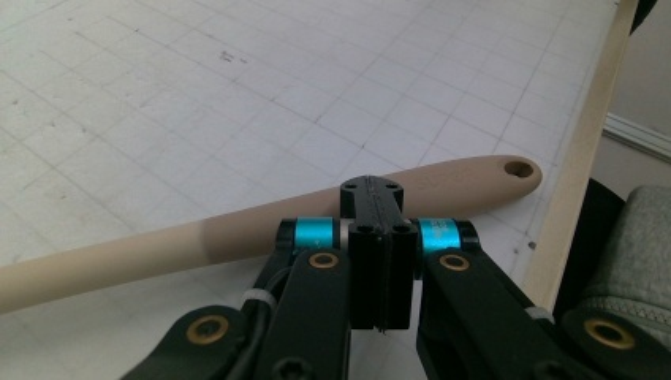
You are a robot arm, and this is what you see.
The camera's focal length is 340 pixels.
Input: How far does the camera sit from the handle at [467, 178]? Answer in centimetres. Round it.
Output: approximately 11 centimetres
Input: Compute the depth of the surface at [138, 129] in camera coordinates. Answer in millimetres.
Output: approximately 147 millimetres
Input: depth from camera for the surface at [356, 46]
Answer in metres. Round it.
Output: approximately 0.18 metres
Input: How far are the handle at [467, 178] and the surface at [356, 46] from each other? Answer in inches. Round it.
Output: approximately 4 inches
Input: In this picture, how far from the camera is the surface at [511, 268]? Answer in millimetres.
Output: approximately 119 millimetres
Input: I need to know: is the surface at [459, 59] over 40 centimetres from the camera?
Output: no
